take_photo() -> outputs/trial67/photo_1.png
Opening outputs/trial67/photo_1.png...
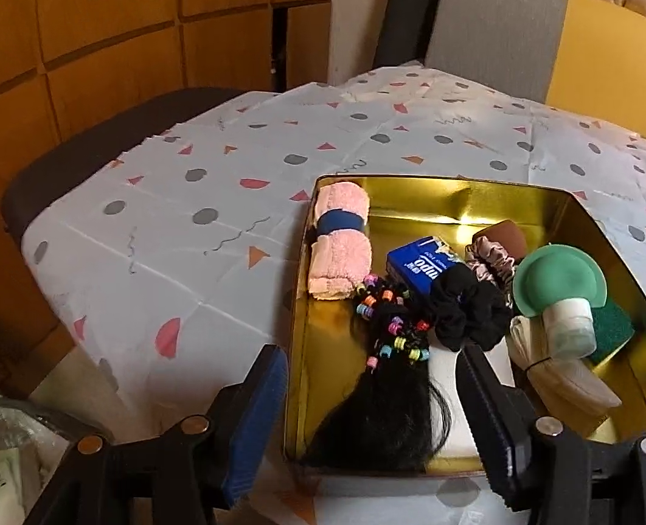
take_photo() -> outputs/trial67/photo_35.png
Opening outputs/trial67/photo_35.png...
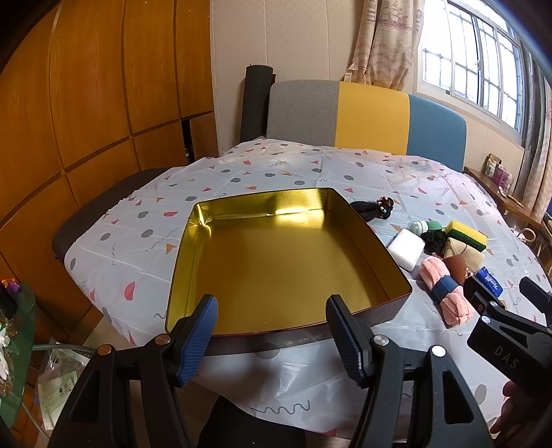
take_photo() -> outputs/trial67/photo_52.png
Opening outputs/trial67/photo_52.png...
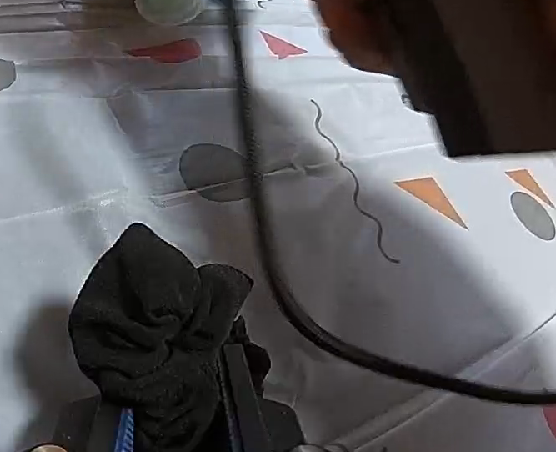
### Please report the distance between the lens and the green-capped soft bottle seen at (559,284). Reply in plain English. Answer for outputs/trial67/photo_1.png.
223 millimeters from the camera.

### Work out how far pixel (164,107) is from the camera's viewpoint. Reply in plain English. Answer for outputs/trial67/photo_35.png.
Somewhere near 871 millimeters.

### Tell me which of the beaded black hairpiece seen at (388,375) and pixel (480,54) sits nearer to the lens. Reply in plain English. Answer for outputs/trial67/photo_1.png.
Pretty sure it's the beaded black hairpiece seen at (388,375).

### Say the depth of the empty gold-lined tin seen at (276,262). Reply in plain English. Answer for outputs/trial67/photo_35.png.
Looks like 321 millimeters.

